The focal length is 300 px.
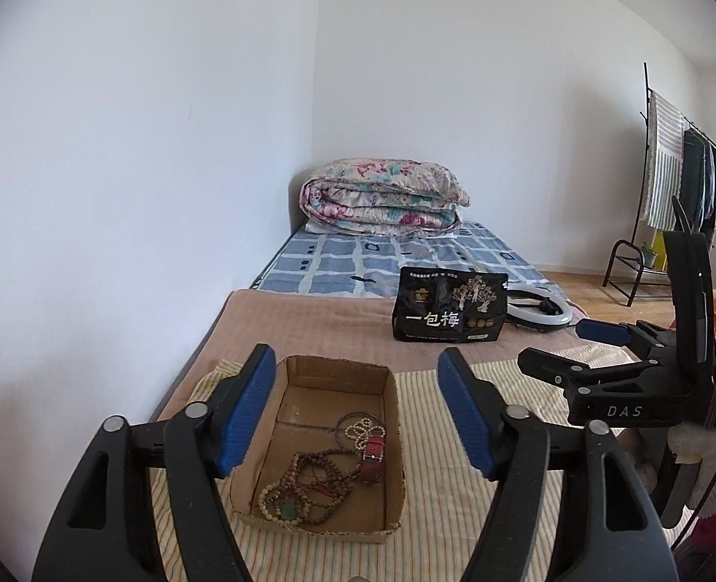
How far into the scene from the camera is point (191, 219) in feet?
1.61

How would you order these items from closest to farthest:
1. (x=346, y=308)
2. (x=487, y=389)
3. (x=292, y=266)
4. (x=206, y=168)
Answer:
(x=487, y=389)
(x=206, y=168)
(x=346, y=308)
(x=292, y=266)

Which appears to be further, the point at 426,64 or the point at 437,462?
the point at 426,64

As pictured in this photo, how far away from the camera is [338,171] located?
3.892 ft

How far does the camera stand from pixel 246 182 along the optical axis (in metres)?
0.74

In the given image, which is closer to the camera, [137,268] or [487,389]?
[487,389]

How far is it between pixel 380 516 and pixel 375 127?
1707 millimetres

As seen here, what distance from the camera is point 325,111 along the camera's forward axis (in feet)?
4.85

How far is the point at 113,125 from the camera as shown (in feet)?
0.79

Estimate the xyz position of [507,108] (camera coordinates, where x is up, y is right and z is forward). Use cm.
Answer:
(108.5, 90.9, 142.0)

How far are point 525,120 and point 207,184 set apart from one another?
1.82m

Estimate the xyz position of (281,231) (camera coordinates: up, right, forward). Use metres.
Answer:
(0.232, -0.302, 1.149)

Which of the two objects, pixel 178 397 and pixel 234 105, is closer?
pixel 178 397

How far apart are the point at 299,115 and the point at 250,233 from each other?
2.478 ft

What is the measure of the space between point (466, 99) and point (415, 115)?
336mm

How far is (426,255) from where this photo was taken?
1.12 m

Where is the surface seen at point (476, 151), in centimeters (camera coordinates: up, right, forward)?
(81.7, 70.3, 155.5)

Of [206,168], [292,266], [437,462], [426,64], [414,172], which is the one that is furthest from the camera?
[426,64]

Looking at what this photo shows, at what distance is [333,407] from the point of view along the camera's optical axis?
0.43m

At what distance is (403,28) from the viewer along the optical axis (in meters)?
1.23

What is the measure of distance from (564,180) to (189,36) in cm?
213.1

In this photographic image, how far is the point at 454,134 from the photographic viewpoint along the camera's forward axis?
1.52 metres

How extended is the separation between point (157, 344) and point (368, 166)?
1077 millimetres
